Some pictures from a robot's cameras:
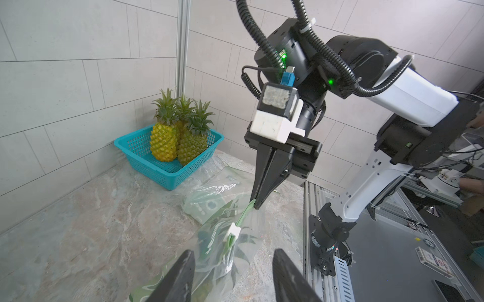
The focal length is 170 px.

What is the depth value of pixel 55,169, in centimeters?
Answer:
Around 45.8 cm.
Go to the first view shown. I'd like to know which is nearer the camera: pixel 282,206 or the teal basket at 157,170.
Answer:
The teal basket at 157,170.
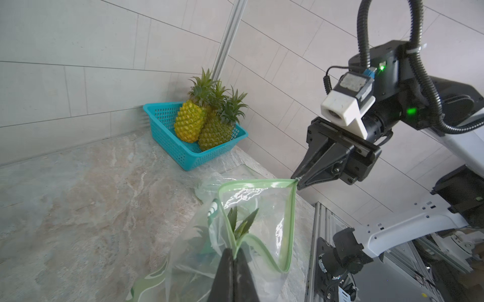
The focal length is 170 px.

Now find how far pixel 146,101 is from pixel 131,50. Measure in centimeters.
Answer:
Around 15.7 cm.
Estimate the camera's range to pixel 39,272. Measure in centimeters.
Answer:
Around 26.8 cm.
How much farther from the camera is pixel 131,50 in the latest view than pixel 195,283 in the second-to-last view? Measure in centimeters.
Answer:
26.9 cm.
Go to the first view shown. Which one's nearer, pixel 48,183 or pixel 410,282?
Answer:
Pixel 48,183.
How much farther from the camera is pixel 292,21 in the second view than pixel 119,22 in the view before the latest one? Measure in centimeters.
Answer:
16.0 cm.
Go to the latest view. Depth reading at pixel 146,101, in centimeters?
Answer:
Around 57.7 cm.
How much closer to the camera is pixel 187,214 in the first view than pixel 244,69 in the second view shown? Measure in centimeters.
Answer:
21.9 cm.
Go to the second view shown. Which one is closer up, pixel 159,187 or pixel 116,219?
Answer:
Pixel 116,219.
